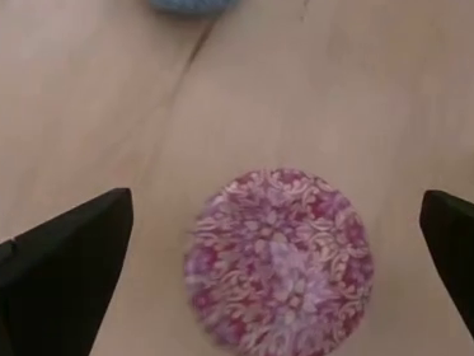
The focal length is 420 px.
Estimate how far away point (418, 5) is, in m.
0.194
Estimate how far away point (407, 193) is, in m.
0.178
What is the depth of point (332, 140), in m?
0.180
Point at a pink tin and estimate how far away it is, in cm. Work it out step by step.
Pixel: (281, 267)
Endpoints: (192, 241), (369, 296)
Size in pixels = sqrt((369 - 192)^2 + (296 - 241)^2) = 185 px
Real size: about 5.9 cm
Distance = focal length * real size / size in pixels = 420 * 5.9 / 185 = 13.4 cm
